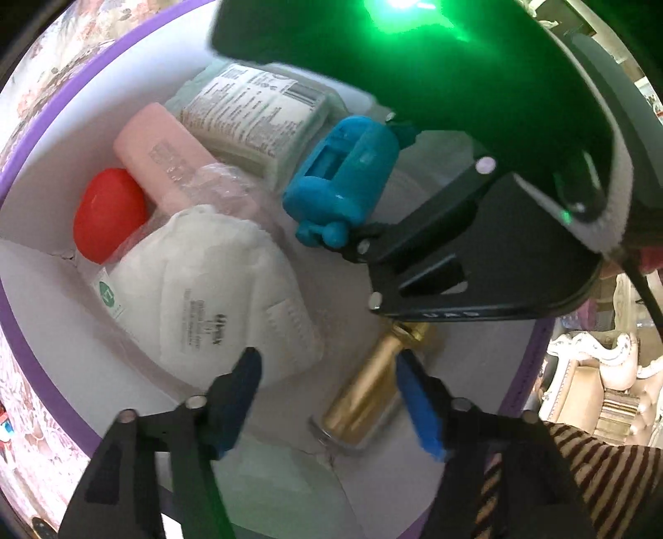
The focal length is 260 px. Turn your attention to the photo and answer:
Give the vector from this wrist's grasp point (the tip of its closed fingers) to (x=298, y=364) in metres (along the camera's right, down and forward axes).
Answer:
(-0.019, 0.018, 0.037)

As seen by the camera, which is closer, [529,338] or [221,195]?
[221,195]

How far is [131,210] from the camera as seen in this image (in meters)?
0.132

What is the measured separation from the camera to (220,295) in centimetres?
13.1

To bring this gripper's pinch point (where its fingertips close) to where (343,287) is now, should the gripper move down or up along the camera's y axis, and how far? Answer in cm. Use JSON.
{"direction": "up", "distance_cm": 3.4}

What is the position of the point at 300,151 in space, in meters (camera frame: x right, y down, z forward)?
(-0.021, -0.106, 0.180)

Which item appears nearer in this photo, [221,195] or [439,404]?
[439,404]

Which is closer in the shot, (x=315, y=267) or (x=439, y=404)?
(x=439, y=404)

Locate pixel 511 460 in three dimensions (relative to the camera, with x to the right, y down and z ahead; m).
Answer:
(0.055, 0.051, 0.047)

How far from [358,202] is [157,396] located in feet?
0.674

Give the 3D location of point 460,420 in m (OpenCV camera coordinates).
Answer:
(0.042, 0.042, 0.064)

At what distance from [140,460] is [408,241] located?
12.5 centimetres

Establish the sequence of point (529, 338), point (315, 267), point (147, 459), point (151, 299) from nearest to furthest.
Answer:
1. point (147, 459)
2. point (151, 299)
3. point (315, 267)
4. point (529, 338)

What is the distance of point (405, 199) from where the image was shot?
0.201m

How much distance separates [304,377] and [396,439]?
110 mm

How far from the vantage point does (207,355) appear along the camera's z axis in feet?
0.454

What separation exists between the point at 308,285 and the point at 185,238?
0.290 ft

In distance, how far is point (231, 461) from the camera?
167 mm

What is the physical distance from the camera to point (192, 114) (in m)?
0.138

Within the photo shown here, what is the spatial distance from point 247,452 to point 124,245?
0.613ft

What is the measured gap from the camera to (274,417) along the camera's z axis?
173mm

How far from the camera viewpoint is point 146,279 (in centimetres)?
11.9

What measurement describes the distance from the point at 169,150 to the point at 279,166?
0.262 feet

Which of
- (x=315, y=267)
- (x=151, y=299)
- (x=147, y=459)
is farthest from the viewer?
(x=315, y=267)

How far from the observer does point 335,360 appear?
18.1cm

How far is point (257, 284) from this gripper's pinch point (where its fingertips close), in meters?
0.053

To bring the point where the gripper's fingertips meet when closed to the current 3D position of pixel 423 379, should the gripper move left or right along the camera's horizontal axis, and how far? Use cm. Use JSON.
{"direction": "right", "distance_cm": 3.7}
